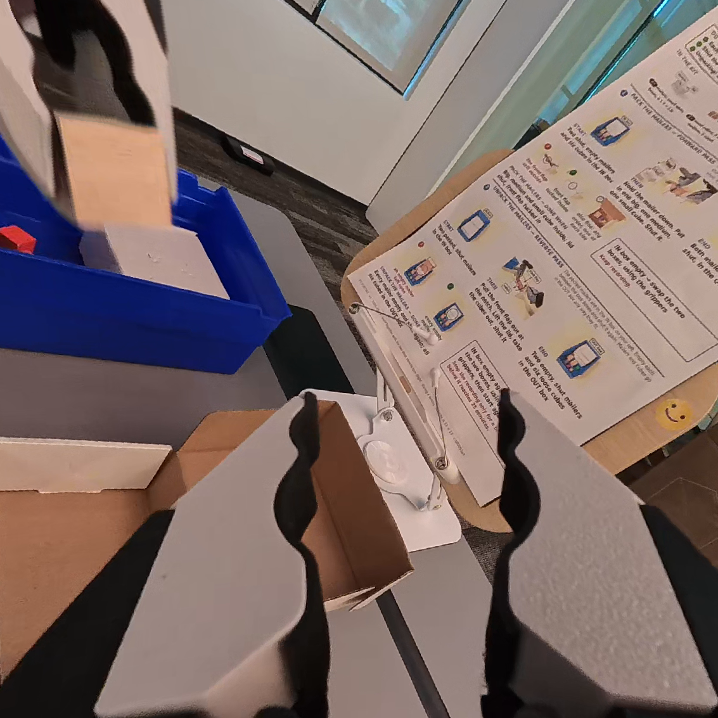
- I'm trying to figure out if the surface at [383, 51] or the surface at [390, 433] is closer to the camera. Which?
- The surface at [390, 433]
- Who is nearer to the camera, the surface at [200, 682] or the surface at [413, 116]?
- The surface at [200, 682]
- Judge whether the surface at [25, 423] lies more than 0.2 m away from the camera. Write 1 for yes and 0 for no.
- 1
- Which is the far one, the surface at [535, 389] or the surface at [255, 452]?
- The surface at [535, 389]
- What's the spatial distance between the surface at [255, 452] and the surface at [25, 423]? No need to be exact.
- Approximately 0.37 m
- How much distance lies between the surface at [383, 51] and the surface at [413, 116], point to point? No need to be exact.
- Approximately 0.42 m
